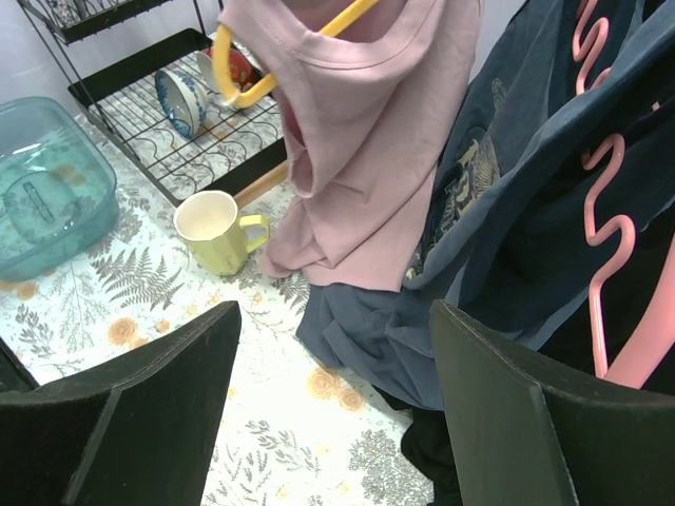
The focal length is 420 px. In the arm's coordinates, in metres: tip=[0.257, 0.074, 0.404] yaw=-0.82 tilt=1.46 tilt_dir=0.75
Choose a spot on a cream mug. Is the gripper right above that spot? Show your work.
Cream mug: at (209, 226)
Going straight down, the gripper lands at: (348, 462)
Offset right in the picture ≈ -0.182 m
Offset up in the picture ≈ 0.277 m
Picture right, in the arm's axes = (cos(yaw), sin(yaw)) = (cos(-0.82), sin(-0.82)) = (0.682, -0.731)
Picture up, in the arm's axes = (-sin(yaw), cos(yaw)) = (0.731, 0.682)
Move = offset right × picture right + offset up × picture up = -0.182 × (0.682, -0.731) + 0.277 × (0.731, 0.682) = (0.078, 0.322) m
Goal = tip + move = (0.257, 0.074) + (0.078, 0.322) = (0.335, 0.396) m
Length of the move = √(0.078² + 0.322²) = 0.331 m
Lined up (within 0.02 m)? 0.331 ≥ 0.02, so no
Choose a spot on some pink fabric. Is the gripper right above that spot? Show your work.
Pink fabric: at (369, 97)
Going straight down, the gripper lands at: (348, 462)
Offset right in the picture ≈ 0.026 m
Offset up in the picture ≈ 0.268 m
Picture right, in the arm's axes = (cos(yaw), sin(yaw)) = (cos(-0.82), sin(-0.82)) = (0.682, -0.731)
Picture up, in the arm's axes = (-sin(yaw), cos(yaw)) = (0.731, 0.682)
Move = offset right × picture right + offset up × picture up = 0.026 × (0.682, -0.731) + 0.268 × (0.731, 0.682) = (0.214, 0.164) m
Goal = tip + move = (0.257, 0.074) + (0.214, 0.164) = (0.471, 0.238) m
Length of the move = √(0.214² + 0.164²) = 0.270 m
Lined up (within 0.02 m)? 0.270 ≥ 0.02, so no
